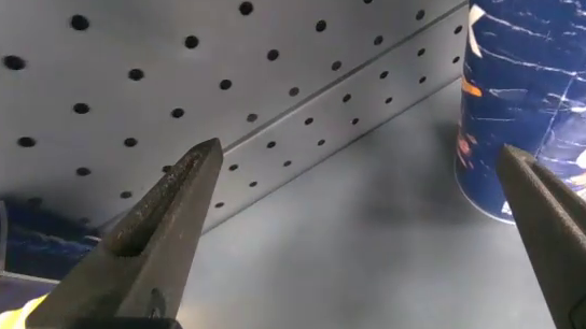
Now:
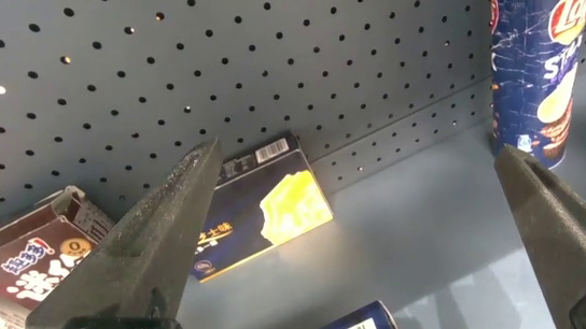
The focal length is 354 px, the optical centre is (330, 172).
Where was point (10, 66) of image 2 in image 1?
out of view
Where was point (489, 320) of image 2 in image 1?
out of view
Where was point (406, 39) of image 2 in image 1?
out of view
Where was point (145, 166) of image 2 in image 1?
out of view
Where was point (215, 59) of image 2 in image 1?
out of view
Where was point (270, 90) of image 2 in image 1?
out of view
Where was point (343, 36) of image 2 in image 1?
out of view
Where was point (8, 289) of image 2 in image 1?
out of view
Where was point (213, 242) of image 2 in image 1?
out of view
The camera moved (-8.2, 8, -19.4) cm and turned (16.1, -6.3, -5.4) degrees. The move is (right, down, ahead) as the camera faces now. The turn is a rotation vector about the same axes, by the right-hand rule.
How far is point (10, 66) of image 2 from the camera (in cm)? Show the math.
In image 1: out of view, so can't triangulate
Depth ≈ 24.3 cm
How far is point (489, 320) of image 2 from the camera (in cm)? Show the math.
In image 1: out of view, so can't triangulate
Depth ≈ 27.1 cm
